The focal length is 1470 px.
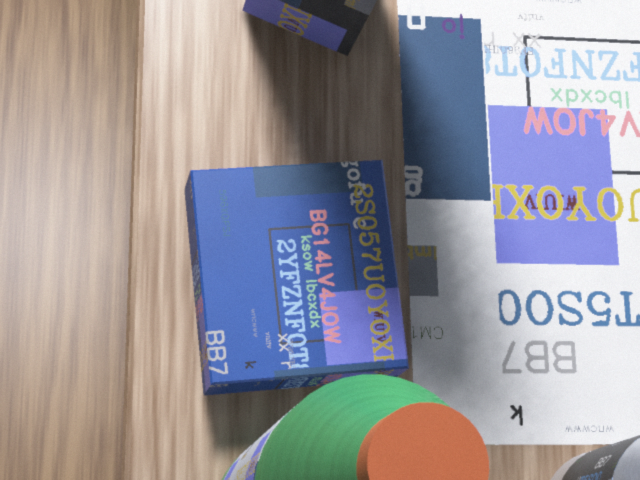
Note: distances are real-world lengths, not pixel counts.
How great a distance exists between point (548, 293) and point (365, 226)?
85 millimetres

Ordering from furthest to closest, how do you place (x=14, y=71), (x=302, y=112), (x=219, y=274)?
1. (x=14, y=71)
2. (x=302, y=112)
3. (x=219, y=274)

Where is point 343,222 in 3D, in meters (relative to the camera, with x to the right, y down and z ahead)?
(0.009, -0.006, 0.541)

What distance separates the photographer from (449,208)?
57.8cm

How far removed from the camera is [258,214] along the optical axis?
53.6 cm

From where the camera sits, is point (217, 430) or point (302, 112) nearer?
point (217, 430)

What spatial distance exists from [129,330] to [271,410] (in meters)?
0.061

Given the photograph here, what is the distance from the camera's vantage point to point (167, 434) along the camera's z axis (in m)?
0.536

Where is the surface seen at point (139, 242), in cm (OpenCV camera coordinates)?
(-6.8, 0.1, 55.2)

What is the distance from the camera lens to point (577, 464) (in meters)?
0.536

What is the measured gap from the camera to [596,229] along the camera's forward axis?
58.6 centimetres

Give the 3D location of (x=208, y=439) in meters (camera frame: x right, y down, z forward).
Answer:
(-0.041, 0.073, 0.538)

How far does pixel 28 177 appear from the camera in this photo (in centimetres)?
129.0

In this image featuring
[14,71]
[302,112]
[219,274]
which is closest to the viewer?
[219,274]

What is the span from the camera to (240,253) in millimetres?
531

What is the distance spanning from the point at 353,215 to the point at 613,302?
0.115m

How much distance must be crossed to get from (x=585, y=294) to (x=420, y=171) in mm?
81

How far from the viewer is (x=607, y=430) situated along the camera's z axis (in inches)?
22.29

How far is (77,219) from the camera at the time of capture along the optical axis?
1288 mm

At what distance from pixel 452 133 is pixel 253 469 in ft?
0.673

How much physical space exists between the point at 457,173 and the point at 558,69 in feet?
0.211

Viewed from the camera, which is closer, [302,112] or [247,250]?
[247,250]
